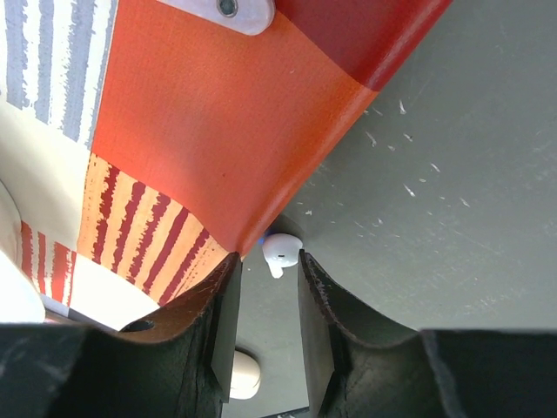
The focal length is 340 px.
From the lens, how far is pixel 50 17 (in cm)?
11.5

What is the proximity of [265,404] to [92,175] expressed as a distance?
0.250 meters

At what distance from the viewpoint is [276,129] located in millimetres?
114

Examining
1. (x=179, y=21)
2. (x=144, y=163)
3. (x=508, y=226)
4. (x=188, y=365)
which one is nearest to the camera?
(x=188, y=365)

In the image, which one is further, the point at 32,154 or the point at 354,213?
the point at 32,154

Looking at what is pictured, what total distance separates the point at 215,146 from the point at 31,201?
0.130 m

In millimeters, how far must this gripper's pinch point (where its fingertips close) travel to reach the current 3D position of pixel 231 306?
40

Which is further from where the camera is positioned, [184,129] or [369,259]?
[369,259]

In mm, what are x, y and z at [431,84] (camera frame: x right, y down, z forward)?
(45, -38, 100)

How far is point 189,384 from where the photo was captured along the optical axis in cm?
5.9

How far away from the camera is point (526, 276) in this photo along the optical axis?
138 mm

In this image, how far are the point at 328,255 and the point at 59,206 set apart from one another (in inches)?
5.76

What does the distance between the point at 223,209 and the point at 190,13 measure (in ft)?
0.238

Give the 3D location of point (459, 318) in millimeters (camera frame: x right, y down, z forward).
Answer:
(88, 52, 164)

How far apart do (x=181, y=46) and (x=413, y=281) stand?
0.135 metres

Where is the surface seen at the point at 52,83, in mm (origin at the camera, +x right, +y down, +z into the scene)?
(-88, -50, 132)

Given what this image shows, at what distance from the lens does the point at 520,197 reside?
0.116 m

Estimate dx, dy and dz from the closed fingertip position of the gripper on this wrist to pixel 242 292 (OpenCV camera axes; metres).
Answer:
(-0.017, 0.026, 0.048)

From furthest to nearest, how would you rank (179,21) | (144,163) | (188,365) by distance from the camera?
(144,163)
(179,21)
(188,365)

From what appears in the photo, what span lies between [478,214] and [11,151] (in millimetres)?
209

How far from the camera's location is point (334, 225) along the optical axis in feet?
0.481

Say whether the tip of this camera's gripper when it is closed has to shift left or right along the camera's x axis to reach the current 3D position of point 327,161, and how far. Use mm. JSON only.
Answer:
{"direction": "right", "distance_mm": 22}

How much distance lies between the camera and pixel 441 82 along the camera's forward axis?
0.326ft

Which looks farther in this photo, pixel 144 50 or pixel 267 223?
pixel 267 223

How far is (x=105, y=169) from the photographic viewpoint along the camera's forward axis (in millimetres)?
154

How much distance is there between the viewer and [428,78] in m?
0.100

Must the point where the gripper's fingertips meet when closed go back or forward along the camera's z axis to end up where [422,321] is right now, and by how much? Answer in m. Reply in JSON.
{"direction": "forward", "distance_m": 0.024}
